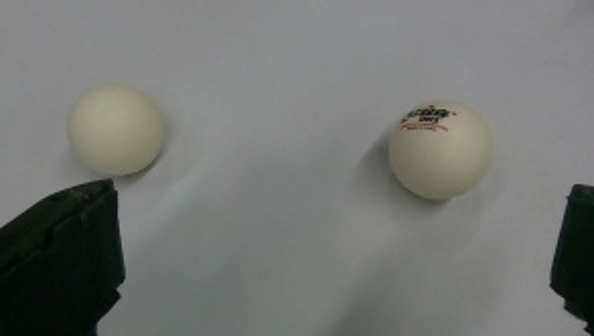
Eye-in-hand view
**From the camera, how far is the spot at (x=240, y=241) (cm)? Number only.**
18.8

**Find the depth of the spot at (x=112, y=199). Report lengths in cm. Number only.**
8.3

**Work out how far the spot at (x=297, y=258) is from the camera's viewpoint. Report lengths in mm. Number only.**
183

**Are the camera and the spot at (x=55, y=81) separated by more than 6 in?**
Yep

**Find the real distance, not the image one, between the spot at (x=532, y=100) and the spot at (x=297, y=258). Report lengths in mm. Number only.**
137

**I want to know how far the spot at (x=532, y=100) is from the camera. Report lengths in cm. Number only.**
21.4

